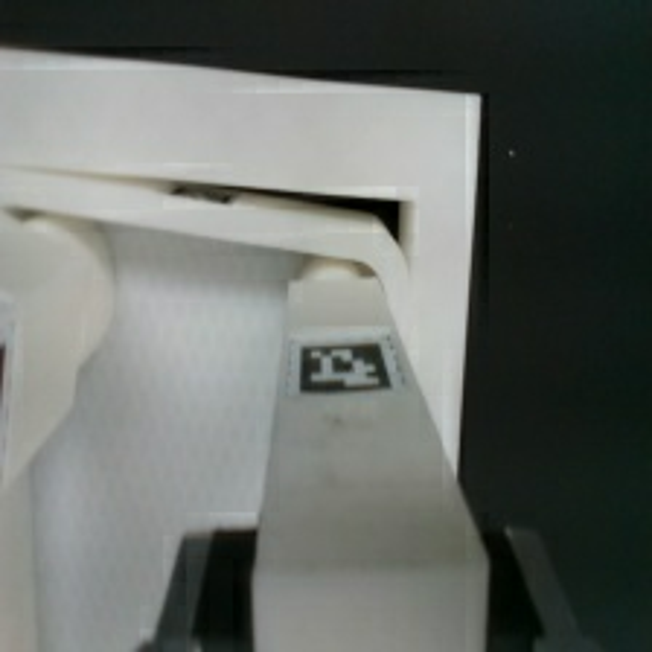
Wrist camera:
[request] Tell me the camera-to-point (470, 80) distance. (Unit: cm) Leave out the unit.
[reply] 17.8
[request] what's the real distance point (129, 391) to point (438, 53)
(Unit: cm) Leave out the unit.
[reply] 14.5
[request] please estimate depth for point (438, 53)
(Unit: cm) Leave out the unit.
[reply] 17.7
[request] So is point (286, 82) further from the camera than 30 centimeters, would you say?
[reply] no
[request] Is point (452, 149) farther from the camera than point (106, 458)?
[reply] no
